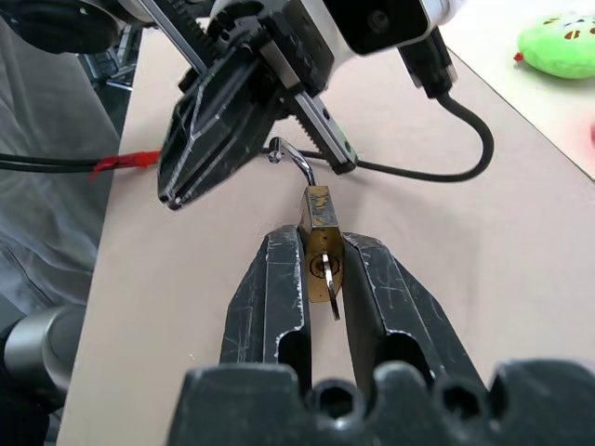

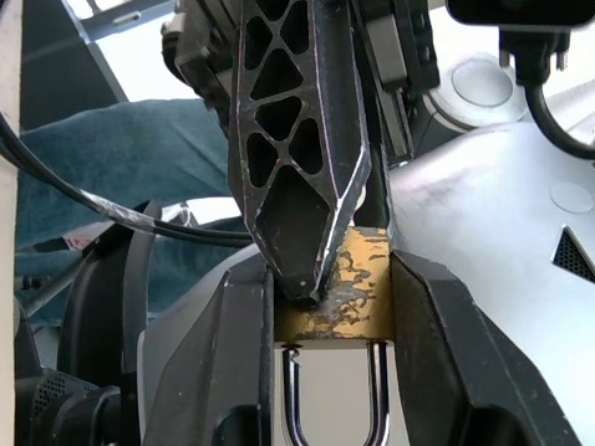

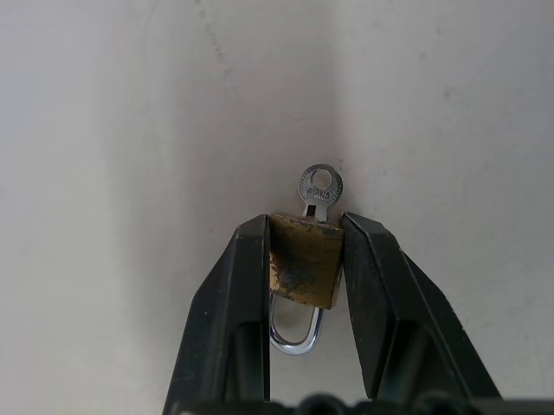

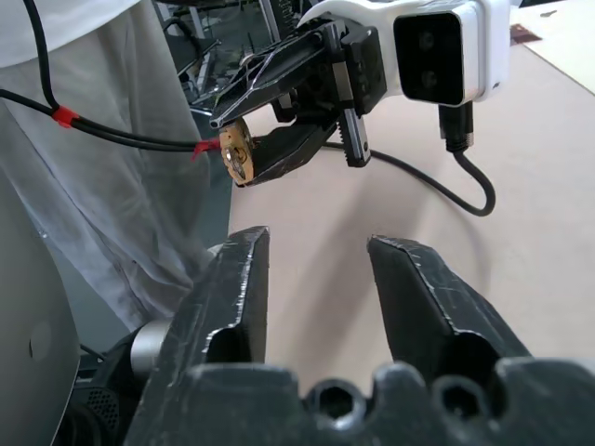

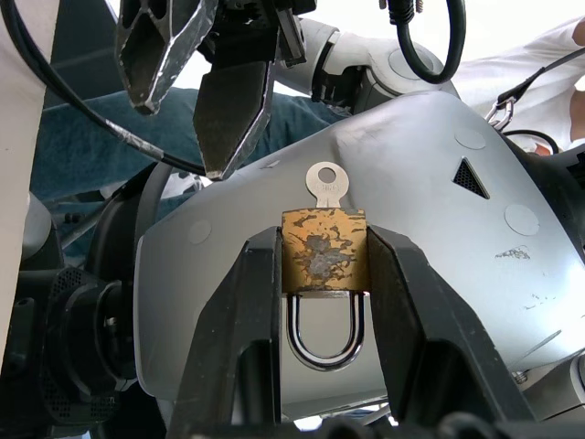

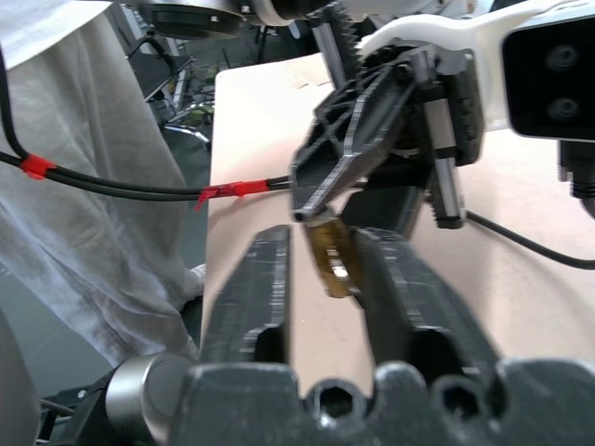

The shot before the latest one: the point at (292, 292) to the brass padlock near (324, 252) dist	0.013 m
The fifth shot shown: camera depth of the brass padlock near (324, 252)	0.093 m
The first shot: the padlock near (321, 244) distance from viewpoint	0.093 m
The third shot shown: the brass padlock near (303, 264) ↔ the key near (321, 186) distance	0.023 m
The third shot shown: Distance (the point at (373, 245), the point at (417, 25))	0.061 m
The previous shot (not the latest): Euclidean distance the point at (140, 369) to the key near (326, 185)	0.193 m
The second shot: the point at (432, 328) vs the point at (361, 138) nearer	the point at (432, 328)
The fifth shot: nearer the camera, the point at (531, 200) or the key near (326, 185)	the key near (326, 185)
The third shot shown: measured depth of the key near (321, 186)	0.099 m
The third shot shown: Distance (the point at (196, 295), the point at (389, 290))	0.040 m
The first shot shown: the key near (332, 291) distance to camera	0.093 m
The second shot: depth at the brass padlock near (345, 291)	0.089 m
